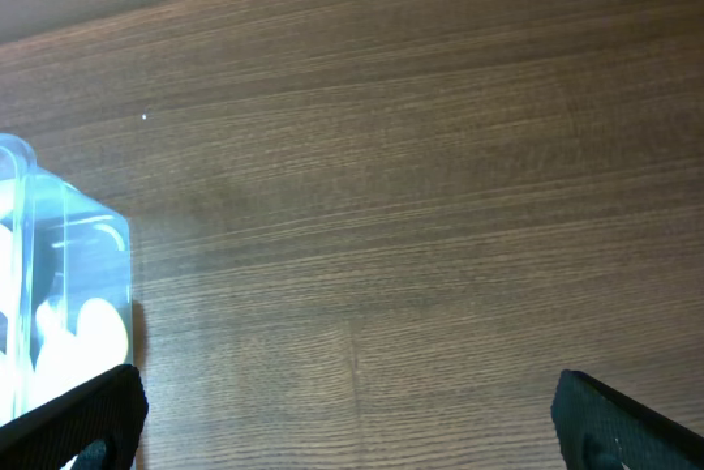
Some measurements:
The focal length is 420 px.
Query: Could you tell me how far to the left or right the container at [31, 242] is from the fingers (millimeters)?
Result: 155 to the left
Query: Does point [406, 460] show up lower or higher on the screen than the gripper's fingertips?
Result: lower
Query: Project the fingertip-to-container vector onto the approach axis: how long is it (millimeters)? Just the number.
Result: 111
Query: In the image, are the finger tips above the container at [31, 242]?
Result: no
